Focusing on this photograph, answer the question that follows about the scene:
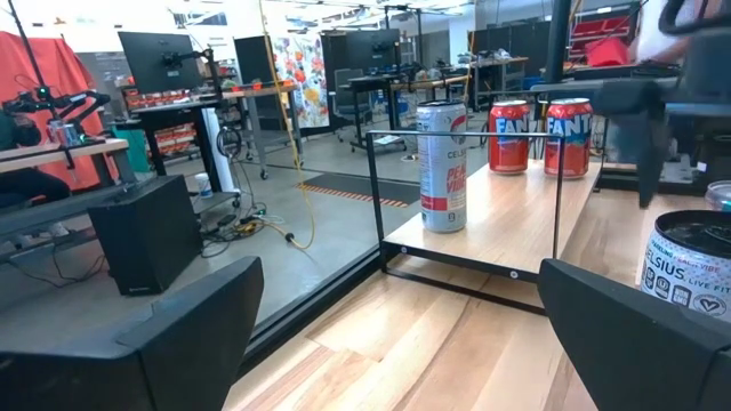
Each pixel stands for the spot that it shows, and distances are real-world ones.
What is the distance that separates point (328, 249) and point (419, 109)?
1.97 m

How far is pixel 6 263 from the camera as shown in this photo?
2270 millimetres

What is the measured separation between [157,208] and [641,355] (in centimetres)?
229.9

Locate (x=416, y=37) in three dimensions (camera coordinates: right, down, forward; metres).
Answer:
(0.563, -2.037, 4.352)

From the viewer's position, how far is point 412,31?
173.41 inches

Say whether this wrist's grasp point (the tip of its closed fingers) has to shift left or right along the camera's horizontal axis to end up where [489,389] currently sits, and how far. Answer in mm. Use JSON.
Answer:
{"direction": "right", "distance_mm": 84}

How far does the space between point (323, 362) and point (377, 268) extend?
0.525ft

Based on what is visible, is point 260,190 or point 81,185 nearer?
point 81,185

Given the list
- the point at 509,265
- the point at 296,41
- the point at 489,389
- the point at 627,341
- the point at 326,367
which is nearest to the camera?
the point at 627,341

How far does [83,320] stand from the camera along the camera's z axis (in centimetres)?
188.0

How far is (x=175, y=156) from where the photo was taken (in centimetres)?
471.9

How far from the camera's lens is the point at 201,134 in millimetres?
2871

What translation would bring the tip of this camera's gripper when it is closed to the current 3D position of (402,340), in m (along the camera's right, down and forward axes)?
(0.022, 0.105, 0.239)

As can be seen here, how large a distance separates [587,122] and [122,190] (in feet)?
7.39

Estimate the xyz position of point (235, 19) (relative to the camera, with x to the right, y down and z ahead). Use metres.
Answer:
(-1.564, -2.231, 4.320)

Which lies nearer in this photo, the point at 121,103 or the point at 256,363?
the point at 256,363

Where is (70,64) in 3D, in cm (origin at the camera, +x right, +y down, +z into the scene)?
(-204.4, -99.3, 250.5)

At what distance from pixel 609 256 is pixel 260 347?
0.42 m

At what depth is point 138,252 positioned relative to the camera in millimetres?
1902

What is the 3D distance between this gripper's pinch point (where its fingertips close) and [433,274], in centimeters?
35.1

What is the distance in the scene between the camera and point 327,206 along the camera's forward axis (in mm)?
3101

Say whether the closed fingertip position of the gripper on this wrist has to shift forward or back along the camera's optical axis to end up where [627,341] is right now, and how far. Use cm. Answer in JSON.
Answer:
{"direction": "back", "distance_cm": 3.4}

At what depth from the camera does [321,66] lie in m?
4.93

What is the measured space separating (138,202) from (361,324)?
1891 millimetres

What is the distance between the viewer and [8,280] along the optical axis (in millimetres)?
2383

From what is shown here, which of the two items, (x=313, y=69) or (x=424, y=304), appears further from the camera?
(x=313, y=69)

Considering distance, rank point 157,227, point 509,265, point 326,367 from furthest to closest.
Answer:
1. point 157,227
2. point 509,265
3. point 326,367
